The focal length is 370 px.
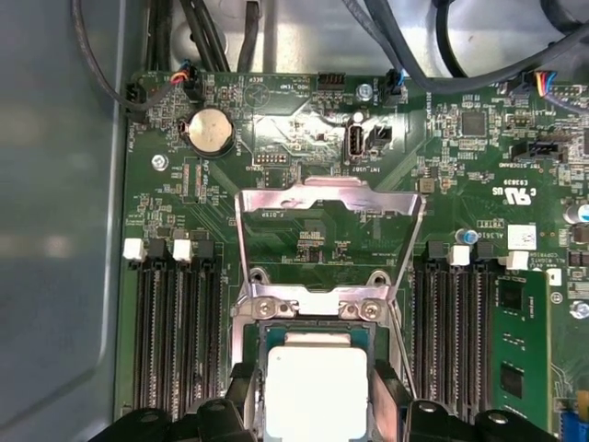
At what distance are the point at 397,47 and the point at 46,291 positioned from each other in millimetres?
150

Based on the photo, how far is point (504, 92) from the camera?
172mm

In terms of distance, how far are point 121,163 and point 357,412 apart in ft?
0.498

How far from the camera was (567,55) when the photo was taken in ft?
0.600

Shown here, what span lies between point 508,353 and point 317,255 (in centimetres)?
8.9

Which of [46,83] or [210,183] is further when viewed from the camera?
[210,183]

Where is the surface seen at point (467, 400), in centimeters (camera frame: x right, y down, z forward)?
(7.7, 7.7, 15.9)

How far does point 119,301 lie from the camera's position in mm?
163

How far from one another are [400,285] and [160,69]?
0.160m

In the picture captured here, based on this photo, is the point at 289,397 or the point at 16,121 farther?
the point at 289,397

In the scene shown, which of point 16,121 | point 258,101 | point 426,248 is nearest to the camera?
point 16,121

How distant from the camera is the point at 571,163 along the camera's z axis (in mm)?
170

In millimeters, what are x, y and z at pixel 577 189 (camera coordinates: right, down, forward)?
(133, -17, 169)

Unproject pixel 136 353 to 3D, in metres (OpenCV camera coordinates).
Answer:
(-0.069, 0.057, 0.162)

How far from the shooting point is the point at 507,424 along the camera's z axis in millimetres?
93

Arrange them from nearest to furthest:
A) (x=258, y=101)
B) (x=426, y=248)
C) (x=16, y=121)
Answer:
(x=16, y=121) → (x=426, y=248) → (x=258, y=101)

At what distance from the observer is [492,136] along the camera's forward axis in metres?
0.170

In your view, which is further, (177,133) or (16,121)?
(177,133)

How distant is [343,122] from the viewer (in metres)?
0.170

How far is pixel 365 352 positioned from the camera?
15.5 cm

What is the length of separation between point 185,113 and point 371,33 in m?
0.091

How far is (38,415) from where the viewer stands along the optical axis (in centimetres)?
11.8

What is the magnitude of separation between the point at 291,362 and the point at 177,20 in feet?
0.588
